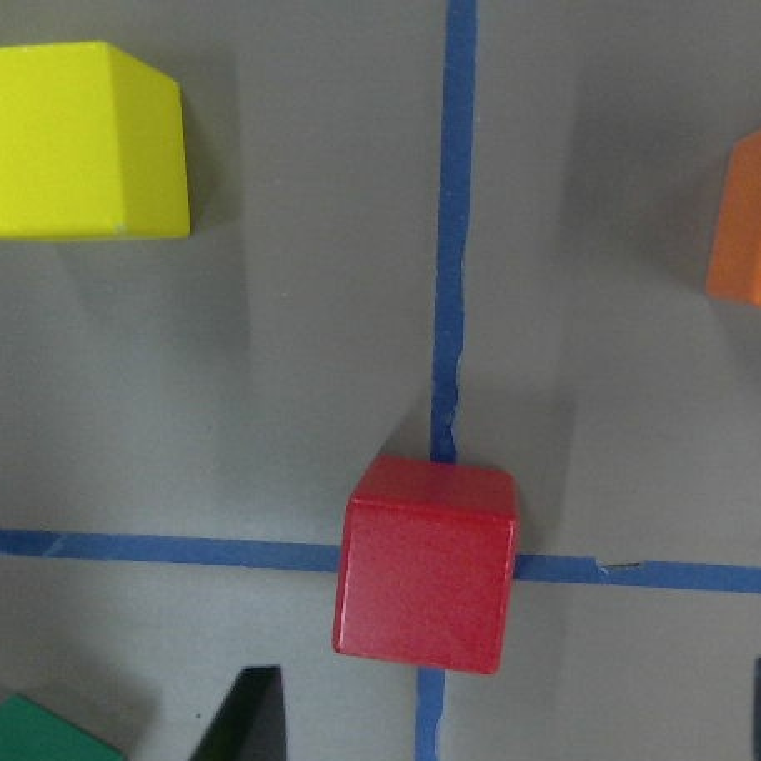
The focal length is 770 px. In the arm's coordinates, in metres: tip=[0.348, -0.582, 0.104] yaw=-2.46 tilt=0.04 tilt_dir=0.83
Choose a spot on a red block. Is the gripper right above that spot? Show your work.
Red block: at (428, 542)
Where the gripper would land: (509, 584)
Gap right in the picture ≈ -0.022 m
Gap up in the picture ≈ 0.013 m
Picture right, in the arm's axes = (cos(yaw), sin(yaw)) = (cos(-2.46), sin(-2.46)) = (-0.777, -0.630)
Picture up, in the arm's axes = (-sin(yaw), cos(yaw)) = (0.630, -0.777)
Move = gap right * picture right + gap up * picture up = -0.022 * (-0.777, -0.630) + 0.013 * (0.630, -0.777) = (0.025, 0.004) m
Goal = tip + move = (0.348, -0.582) + (0.025, 0.004) = (0.373, -0.578) m
Length of the move = sqrt(0.025^2 + 0.004^2) = 0.025 m
Lined up (within 0.02 m)? 0.025 >= 0.02, so no
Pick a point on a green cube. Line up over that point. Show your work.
Green cube: at (25, 753)
Where the gripper would land: (509, 584)
Gap right in the picture ≈ -0.169 m
Gap up in the picture ≈ -0.072 m
Picture right, in the arm's axes = (cos(yaw), sin(yaw)) = (cos(-2.46), sin(-2.46)) = (-0.777, -0.630)
Picture up, in the arm's axes = (-sin(yaw), cos(yaw)) = (0.630, -0.777)
Move = gap right * picture right + gap up * picture up = -0.169 * (-0.777, -0.630) + (-0.072) * (0.630, -0.777) = (0.086, 0.162) m
Goal = tip + move = (0.348, -0.582) + (0.086, 0.162) = (0.434, -0.420) m
Length of the move = sqrt(0.086^2 + 0.162^2) = 0.183 m
Lined up before the move (within 0.02 m)? 0.183 >= 0.02, so no
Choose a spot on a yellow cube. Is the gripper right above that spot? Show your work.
Yellow cube: at (62, 134)
Where the gripper would land: (509, 584)
Gap right in the picture ≈ -0.115 m
Gap up in the picture ≈ 0.126 m
Picture right, in the arm's axes = (cos(yaw), sin(yaw)) = (cos(-2.46), sin(-2.46)) = (-0.777, -0.630)
Picture up, in the arm's axes = (-sin(yaw), cos(yaw)) = (0.630, -0.777)
Move = gap right * picture right + gap up * picture up = -0.115 * (-0.777, -0.630) + 0.126 * (0.630, -0.777) = (0.169, -0.025) m
Goal = tip + move = (0.348, -0.582) + (0.169, -0.025) = (0.517, -0.607) m
Length of the move = sqrt(0.169^2 + (-0.025)^2) = 0.171 m
Lined up (within 0.02 m)? 0.171 >= 0.02, so no
